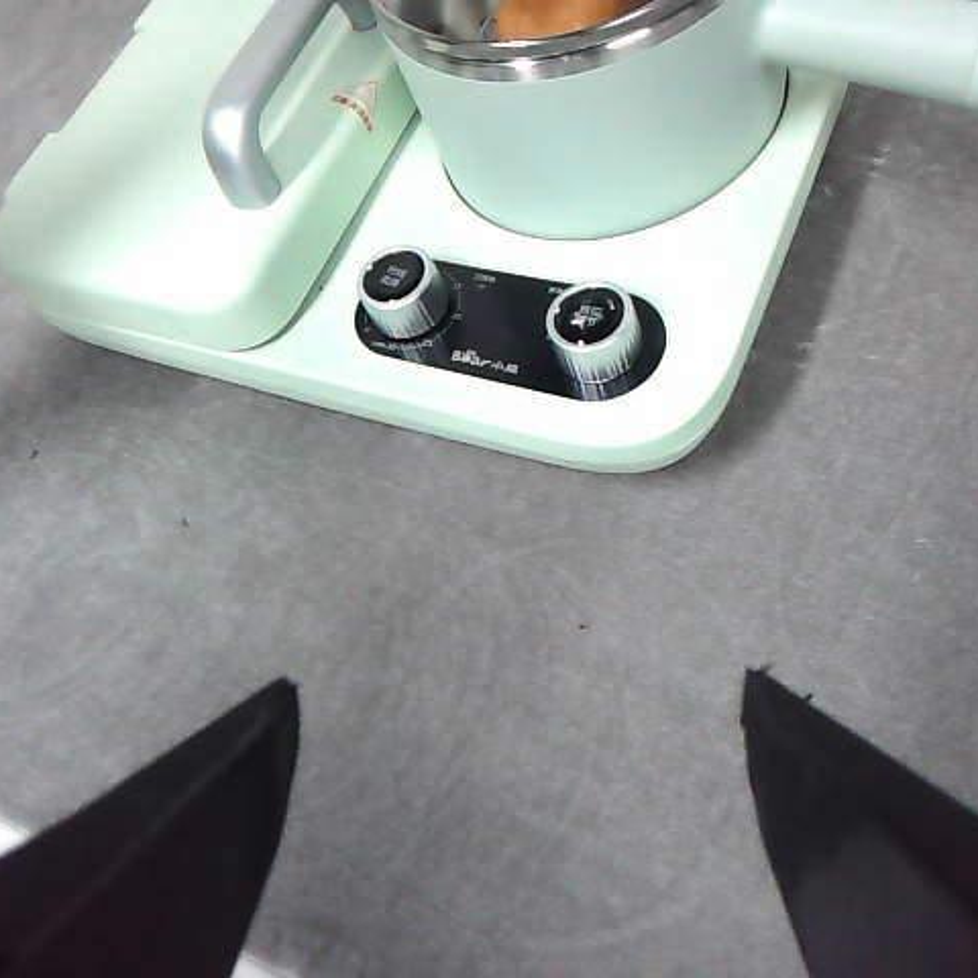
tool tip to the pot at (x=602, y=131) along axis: 0.25 metres
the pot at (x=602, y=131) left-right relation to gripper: right
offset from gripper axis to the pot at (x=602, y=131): 0.03 metres to the right, 0.07 metres up
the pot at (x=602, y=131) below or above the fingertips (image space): above
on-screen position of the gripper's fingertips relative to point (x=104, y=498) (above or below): below
